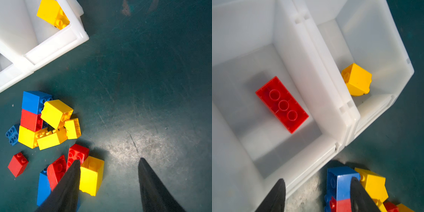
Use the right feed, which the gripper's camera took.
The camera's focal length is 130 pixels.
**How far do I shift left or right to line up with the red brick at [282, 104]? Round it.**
left: 4 centimetres

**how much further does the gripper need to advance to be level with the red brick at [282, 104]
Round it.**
approx. 8 centimetres

